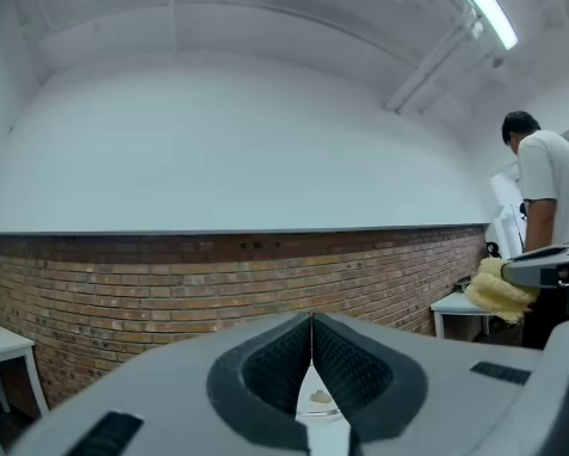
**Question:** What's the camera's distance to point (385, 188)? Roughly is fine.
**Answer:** Approximately 1.19 m.

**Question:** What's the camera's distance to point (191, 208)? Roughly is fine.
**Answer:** Approximately 0.83 m.

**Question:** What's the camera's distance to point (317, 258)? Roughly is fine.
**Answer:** Approximately 1.06 m.

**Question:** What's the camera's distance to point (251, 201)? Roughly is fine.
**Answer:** Approximately 0.91 m.

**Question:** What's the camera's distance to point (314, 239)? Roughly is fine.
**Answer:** Approximately 1.09 m.

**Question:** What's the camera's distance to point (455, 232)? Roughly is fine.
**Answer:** Approximately 1.51 m.

